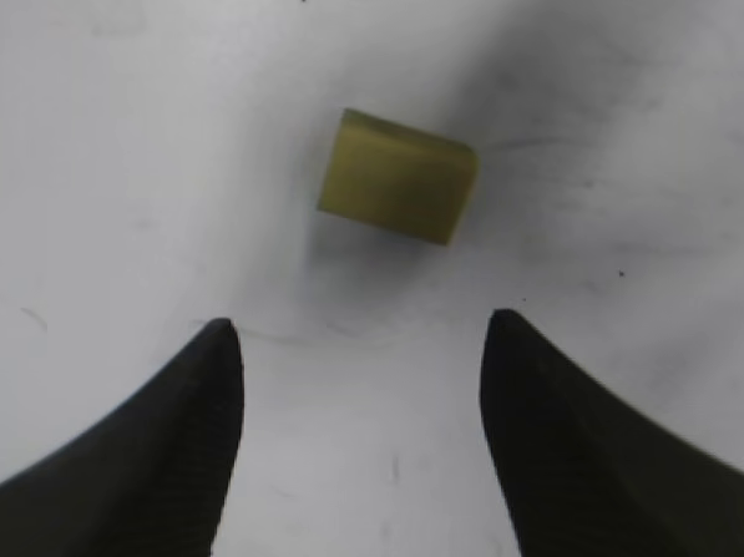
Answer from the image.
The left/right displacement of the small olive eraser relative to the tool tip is 0.9 cm right.
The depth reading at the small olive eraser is 13.0 cm.
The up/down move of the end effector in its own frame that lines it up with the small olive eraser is 3.0 cm up.
